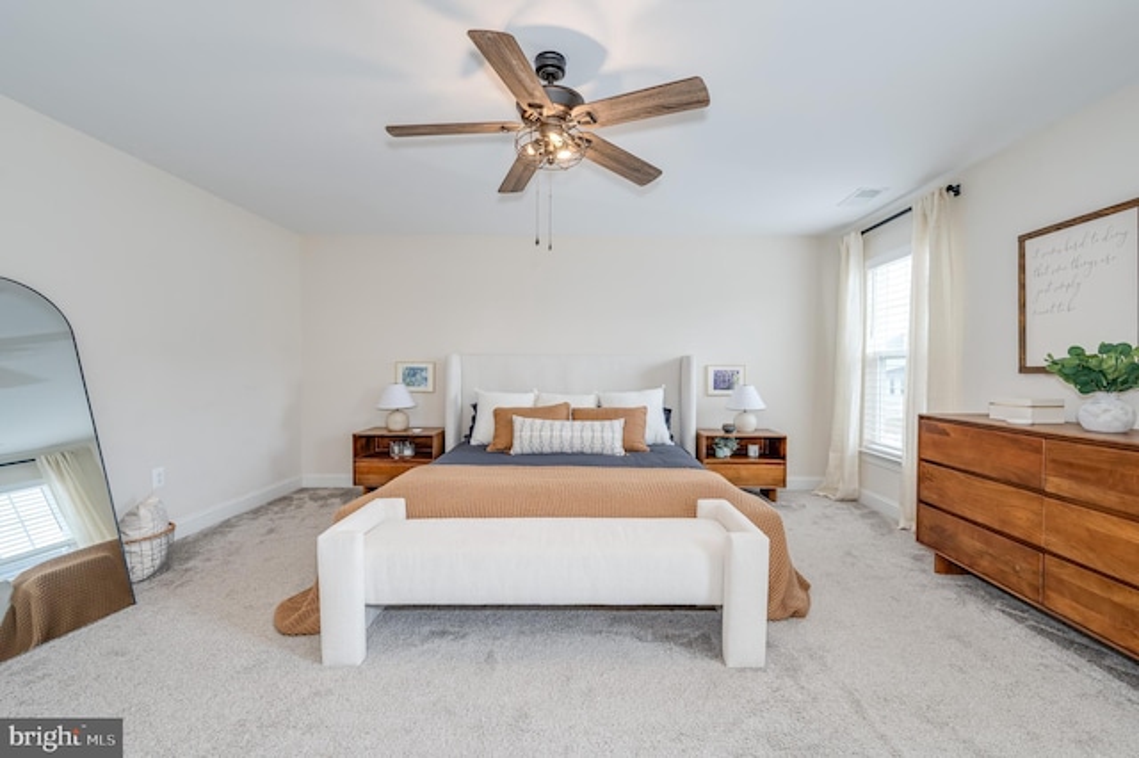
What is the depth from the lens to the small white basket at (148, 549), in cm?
272.1
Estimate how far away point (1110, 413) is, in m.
2.125
